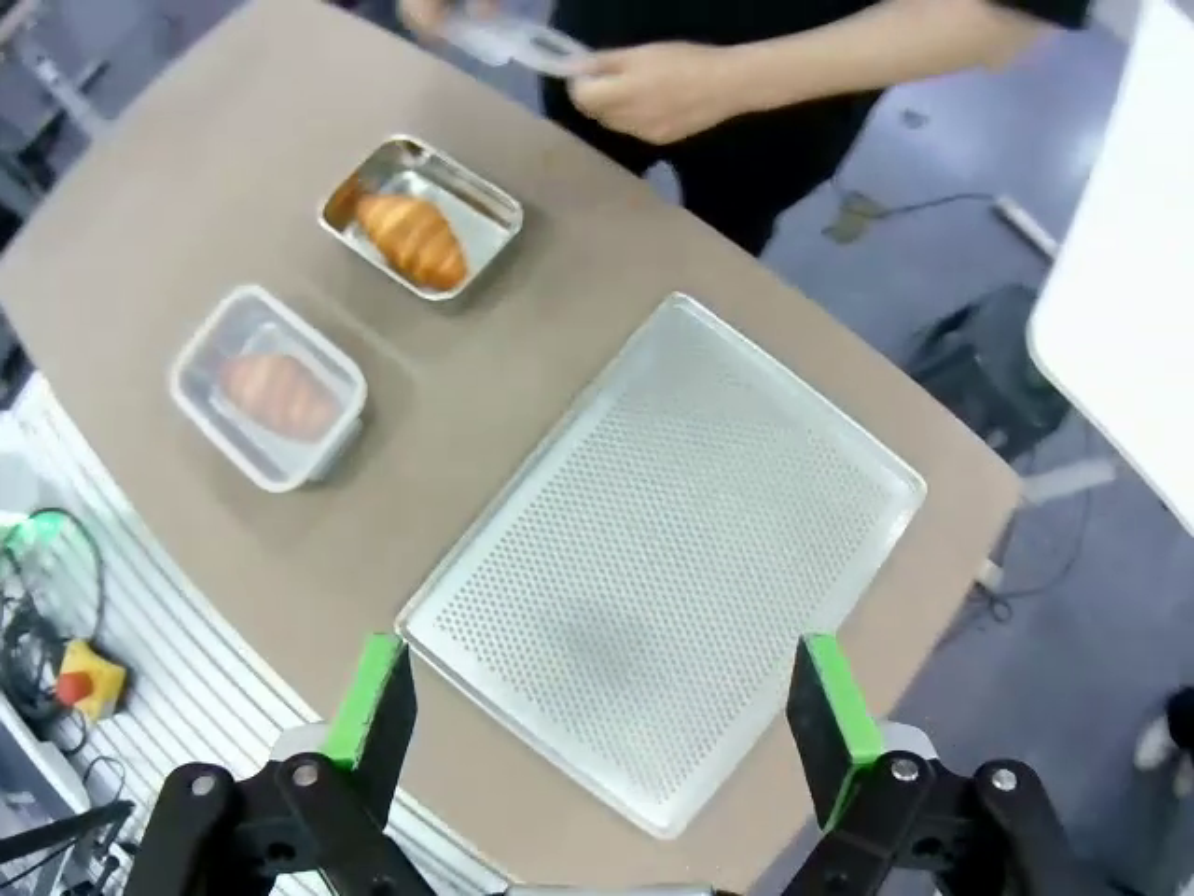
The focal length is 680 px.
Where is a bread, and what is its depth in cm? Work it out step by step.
Location: (413, 236)
Opposite edges: (386, 260), (443, 214)
Size in pixels = √((443 − 386)² + (260 − 214)²) = 73 px
Real size ≈ 6.9 cm
Distance from the camera = focal length × real size ÷ size in pixels = 680 × 6.9 ÷ 73 = 64.3 cm
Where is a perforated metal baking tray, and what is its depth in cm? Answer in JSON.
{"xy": [653, 562], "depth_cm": 57.9}
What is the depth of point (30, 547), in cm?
68.9
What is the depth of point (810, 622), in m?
0.569
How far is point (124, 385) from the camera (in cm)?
60.8
